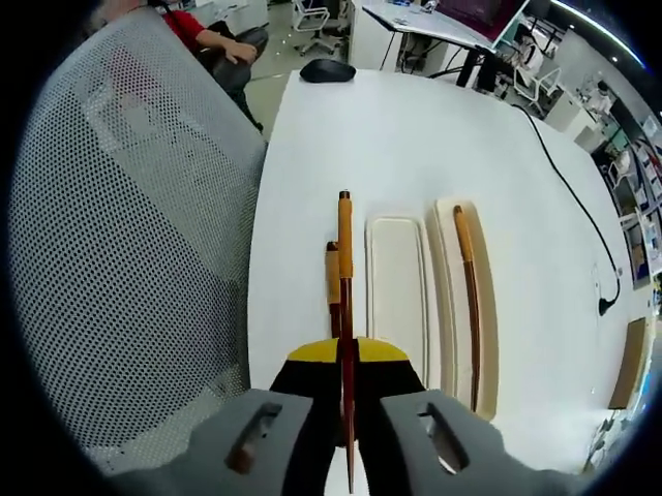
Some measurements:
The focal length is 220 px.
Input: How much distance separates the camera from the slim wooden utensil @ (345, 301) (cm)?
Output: Around 12.2cm.
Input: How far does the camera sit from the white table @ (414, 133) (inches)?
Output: Its depth is about 10.6in.
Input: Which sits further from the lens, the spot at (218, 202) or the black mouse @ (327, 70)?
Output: The black mouse @ (327, 70) sits farther back.
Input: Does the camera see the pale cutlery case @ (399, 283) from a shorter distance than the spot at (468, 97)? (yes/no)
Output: yes
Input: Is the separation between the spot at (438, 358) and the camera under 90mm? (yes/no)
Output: no
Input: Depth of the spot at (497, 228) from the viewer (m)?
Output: Its depth is about 0.221m.
